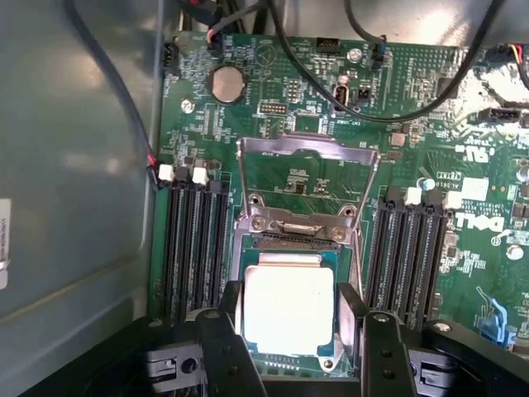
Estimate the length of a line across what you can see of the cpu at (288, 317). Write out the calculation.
Physical span ≈ 3.9 cm
Opposite edges: (288, 354), (289, 266)
Span in pixels = √((289 − 288)² + (354 − 266)²) = 88 px
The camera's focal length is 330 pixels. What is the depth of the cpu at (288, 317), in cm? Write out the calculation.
Depth = focal length × physical span ÷ span in pixels = 330 × 3.9 ÷ 88 = 14.6 cm
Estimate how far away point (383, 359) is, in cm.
8.0
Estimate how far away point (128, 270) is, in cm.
19.0
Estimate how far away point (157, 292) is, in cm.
21.3
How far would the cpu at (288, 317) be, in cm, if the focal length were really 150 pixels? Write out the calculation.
Depth = focal length × physical span ÷ span in pixels = 150 × 3.9 ÷ 88 = 6.6 cm
